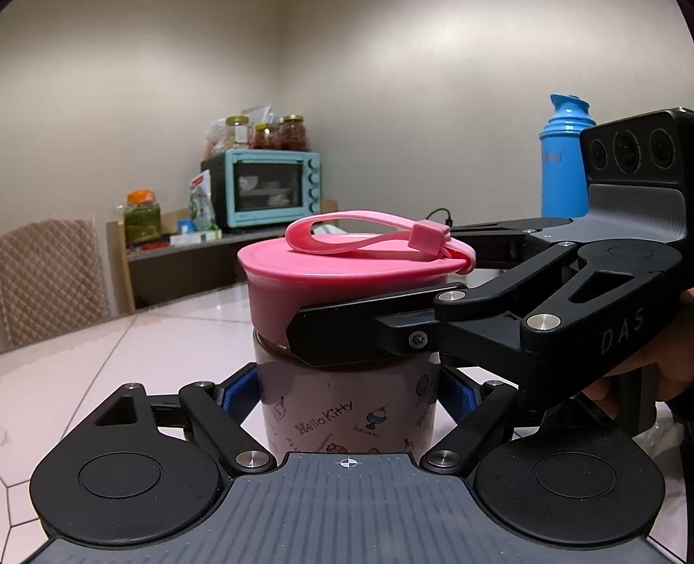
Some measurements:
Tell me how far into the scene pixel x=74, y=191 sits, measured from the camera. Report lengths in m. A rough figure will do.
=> ~0.78 m.
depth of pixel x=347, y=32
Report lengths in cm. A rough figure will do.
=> ~107 cm.
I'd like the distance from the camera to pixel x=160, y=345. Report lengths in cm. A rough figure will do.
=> ~36 cm.
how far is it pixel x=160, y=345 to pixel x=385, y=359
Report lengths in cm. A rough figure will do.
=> ~36 cm.
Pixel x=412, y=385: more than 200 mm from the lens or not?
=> No.
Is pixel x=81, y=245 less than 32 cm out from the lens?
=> No.
